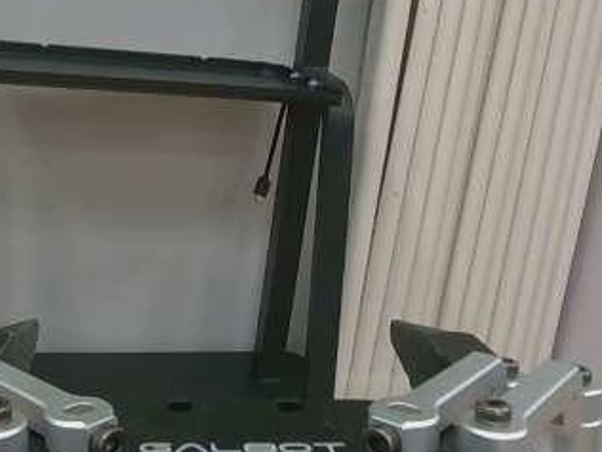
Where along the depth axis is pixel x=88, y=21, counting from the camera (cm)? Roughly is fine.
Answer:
About 105 cm
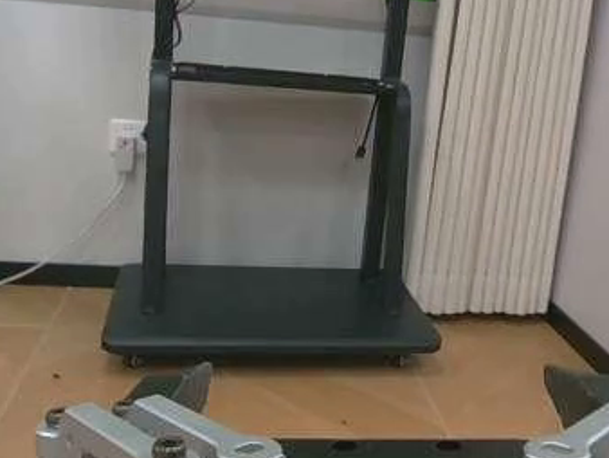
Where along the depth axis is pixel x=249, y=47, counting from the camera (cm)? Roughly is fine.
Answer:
About 168 cm
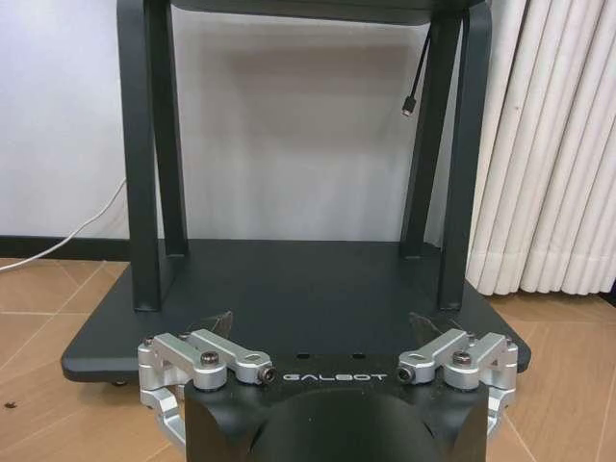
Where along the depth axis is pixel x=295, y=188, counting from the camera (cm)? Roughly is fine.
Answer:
About 90 cm
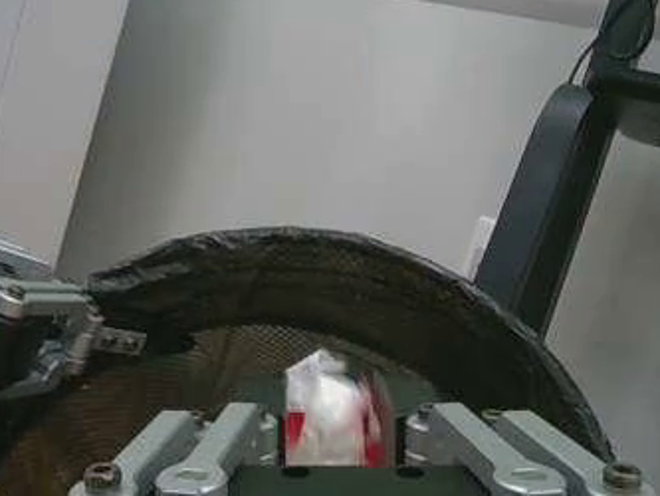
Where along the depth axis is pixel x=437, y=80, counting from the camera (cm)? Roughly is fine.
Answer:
About 103 cm
